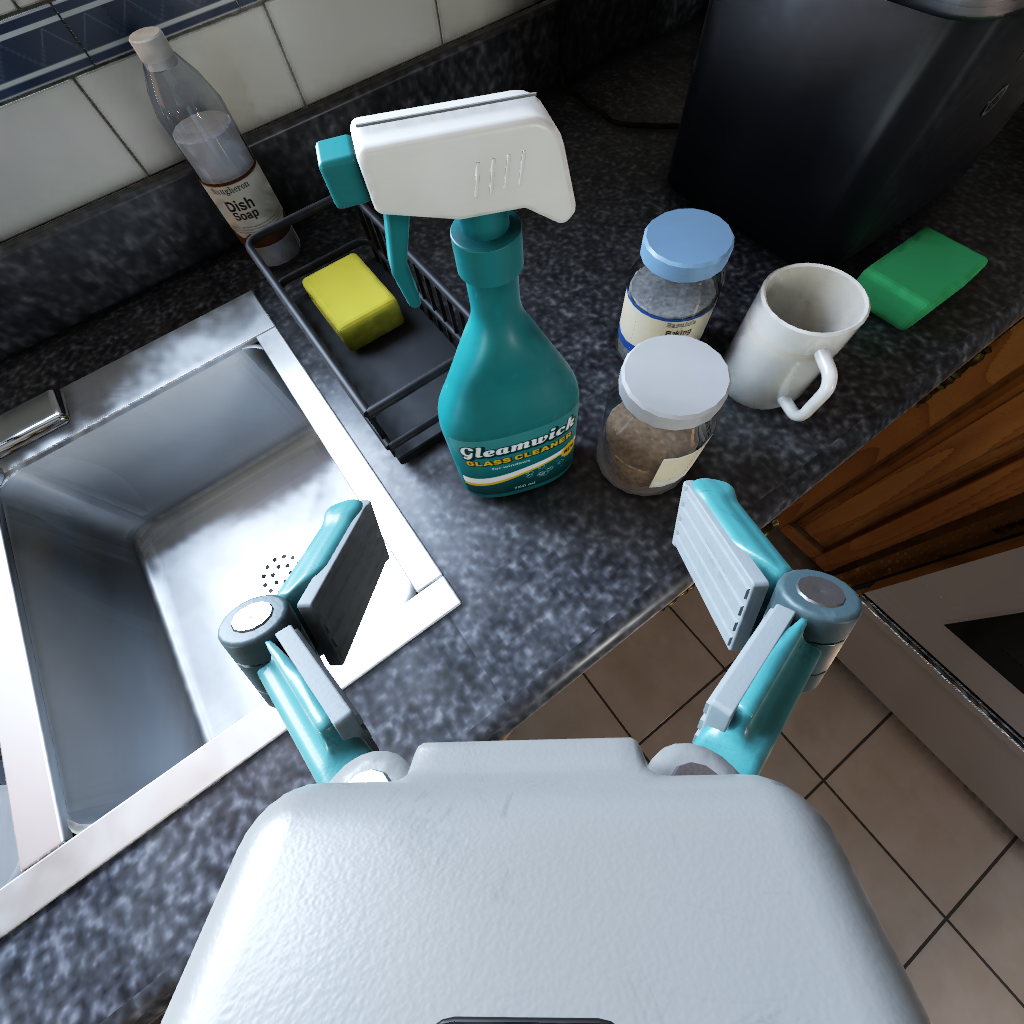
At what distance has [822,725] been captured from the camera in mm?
1073

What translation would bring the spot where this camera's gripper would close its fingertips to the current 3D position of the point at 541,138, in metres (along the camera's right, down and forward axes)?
(0.006, -0.141, 0.018)

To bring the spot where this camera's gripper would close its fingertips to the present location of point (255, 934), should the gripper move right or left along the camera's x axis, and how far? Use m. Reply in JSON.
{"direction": "left", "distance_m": 0.030}

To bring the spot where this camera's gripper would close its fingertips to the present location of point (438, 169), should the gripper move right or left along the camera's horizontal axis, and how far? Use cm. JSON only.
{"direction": "left", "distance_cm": 3.2}

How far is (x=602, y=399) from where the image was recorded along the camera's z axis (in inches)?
16.54

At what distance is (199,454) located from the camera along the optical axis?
55.4 cm

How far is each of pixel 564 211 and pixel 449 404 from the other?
0.426 ft

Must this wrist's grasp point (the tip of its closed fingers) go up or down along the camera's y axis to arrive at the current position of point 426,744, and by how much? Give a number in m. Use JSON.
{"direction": "down", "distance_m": 0.031}

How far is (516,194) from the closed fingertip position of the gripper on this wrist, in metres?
0.136

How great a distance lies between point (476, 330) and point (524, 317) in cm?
2.8

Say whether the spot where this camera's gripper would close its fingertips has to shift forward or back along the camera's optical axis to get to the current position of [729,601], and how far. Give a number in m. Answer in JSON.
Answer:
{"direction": "back", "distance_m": 0.034}

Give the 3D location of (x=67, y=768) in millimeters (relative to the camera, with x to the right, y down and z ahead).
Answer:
(-356, 206, 334)

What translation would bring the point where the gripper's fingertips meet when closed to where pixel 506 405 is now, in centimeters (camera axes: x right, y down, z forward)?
(-0.8, -7.2, 13.6)

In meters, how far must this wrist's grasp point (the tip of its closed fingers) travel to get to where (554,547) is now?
0.232

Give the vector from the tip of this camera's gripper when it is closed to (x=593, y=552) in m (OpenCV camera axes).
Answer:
(0.066, 0.033, 0.223)

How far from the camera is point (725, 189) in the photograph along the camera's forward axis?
0.478 metres

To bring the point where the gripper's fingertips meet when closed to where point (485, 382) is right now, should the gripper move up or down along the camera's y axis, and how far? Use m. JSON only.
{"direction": "up", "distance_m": 0.081}

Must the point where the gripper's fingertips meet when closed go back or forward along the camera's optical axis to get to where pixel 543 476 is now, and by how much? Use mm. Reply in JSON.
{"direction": "forward", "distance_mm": 229}

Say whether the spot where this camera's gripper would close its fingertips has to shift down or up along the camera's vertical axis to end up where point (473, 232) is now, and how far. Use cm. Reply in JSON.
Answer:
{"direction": "up", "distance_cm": 12.4}

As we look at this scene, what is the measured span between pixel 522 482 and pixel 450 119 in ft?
0.803
